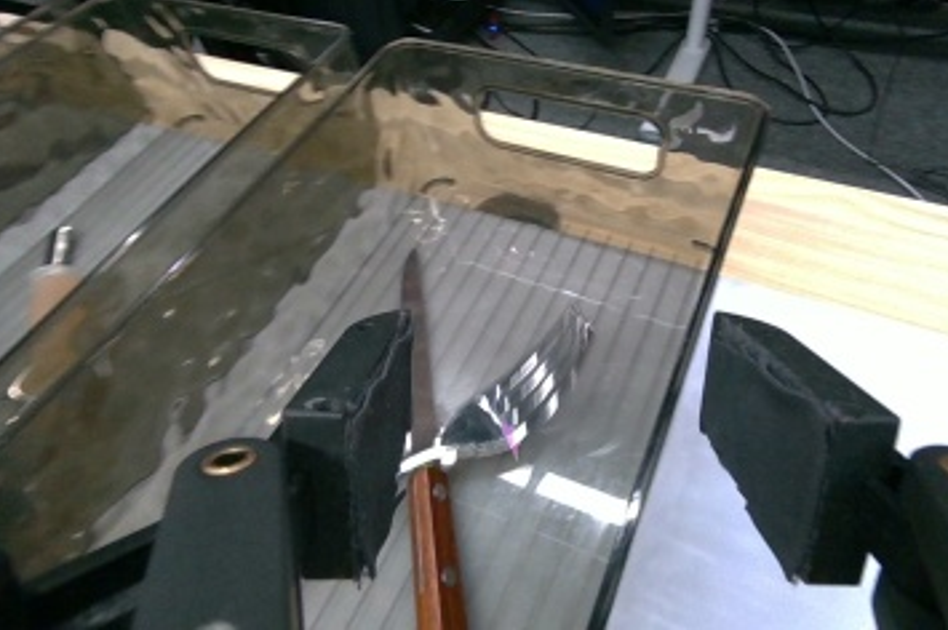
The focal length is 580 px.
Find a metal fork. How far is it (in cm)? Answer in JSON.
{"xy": [532, 391], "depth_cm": 22.3}
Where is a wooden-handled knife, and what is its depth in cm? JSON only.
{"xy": [431, 521], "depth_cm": 18.8}
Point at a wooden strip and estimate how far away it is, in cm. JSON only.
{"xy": [871, 257], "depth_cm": 25.6}
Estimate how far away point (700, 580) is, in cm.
18.1
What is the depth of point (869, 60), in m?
1.383
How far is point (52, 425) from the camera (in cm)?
15.6
